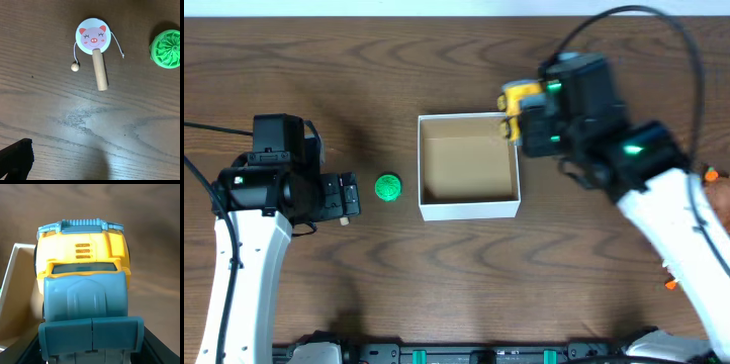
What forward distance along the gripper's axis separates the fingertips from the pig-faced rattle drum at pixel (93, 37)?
166 mm
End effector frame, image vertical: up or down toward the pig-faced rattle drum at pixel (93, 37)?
Up
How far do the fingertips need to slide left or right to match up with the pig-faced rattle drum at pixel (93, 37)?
21 mm left
